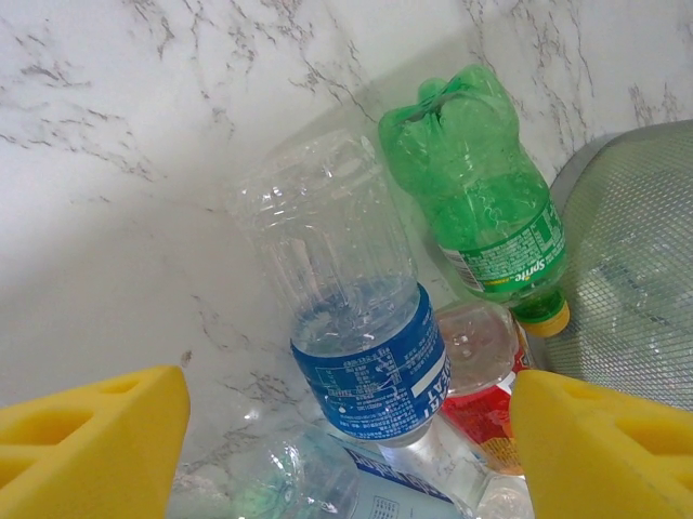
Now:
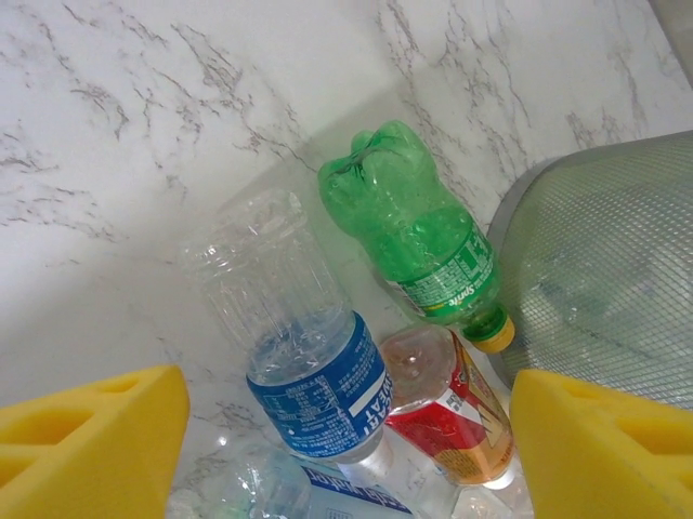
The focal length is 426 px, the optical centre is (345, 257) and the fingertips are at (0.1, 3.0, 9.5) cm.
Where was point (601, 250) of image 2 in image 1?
[677, 234]
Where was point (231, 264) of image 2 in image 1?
[299, 209]
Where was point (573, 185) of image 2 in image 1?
[641, 162]
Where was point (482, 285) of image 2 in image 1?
[553, 261]
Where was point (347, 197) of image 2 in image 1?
[418, 148]
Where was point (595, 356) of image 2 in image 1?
[665, 347]
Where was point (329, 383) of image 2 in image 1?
[394, 357]
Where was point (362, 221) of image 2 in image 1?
[428, 178]
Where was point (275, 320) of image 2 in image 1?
[341, 281]
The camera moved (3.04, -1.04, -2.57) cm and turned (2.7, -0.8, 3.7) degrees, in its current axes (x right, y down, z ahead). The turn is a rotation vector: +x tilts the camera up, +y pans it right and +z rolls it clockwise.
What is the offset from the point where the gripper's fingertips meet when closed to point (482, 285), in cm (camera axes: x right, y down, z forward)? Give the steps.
Same point in image 1: (553, 261)
Lens distortion: small
Without the rotation = (553, 261) rotated by (-2.7, 0.8, -3.7) degrees = (561, 267)
Parallax in x = 561 − 482 = 79 px
Pixels from centre = 561 − 345 = 216 px
Depth = (focal length × move right − pixels from centre × move ahead) / parallax = (426 × 3.04 − 216 × (-2.57)) / 79 = (1295.04 − (-555.12)) / 79 = 1850.16 / 79 = 23.4 cm
Right of the camera = (x − centre x) × depth / focal length = (482 − 345) × 23.4 / 426 = 7.5 cm
Down from the camera = (y − centre y) × depth / focal length = (285 − 257) × 23.4 / 426 = 1.5 cm
From the fingertips = (right, down, depth) − fingertips = (7.5, 1.5, 23.4) − (0.1, 3.0, 9.5) = (7.4, -1.5, 13.9) cm
Between the fingers? no
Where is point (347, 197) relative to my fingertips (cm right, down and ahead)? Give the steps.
Same point in image 1: (418, 148)
Lens distortion: small
Without the rotation = (418, 148) rotated by (-2.7, 0.8, -3.7) degrees = (417, 164)
Parallax in x = 417 − 347 = 70 px
Pixels from centre = 417 − 345 = 72 px
Depth = (focal length × move right − pixels from centre × move ahead) / parallax = (426 × 3.04 − 72 × (-2.57)) / 70 = (1295.04 − (-185.04)) / 70 = 1480.08 / 70 = 21.1 cm
Right of the camera = (x − centre x) × depth / focal length = (347 − 345) × 21.1 / 426 = 0.1 cm
Down from the camera = (y − centre y) × depth / focal length = (197 − 257) × 21.1 / 426 = -3.0 cm
From the fingertips = (right, down, depth) − fingertips = (0.1, -3.0, 21.1) − (0.1, 3.0, 9.5) = (0.0, -6.0, 11.6) cm
Between the fingers? no
